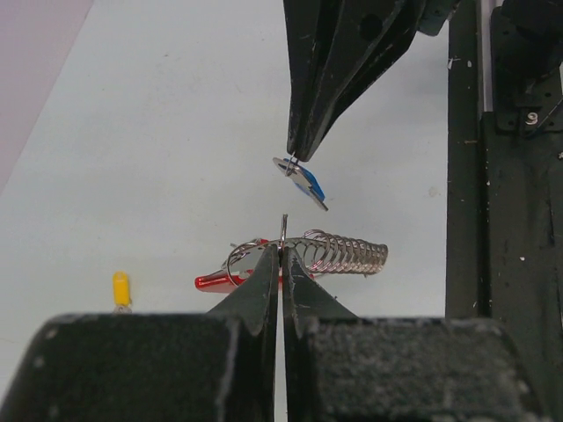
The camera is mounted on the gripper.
In this image, the depth of the point at (457, 328) is roughly 3.4 cm.
How much farther the point at (81, 207) is than the point at (514, 286) from the camera: 18.1 cm.
With the point at (544, 301) set to zero depth, the point at (98, 14) sits at 37.4 cm.
From the look of it, the point at (57, 200) is 54.4 cm from the camera.
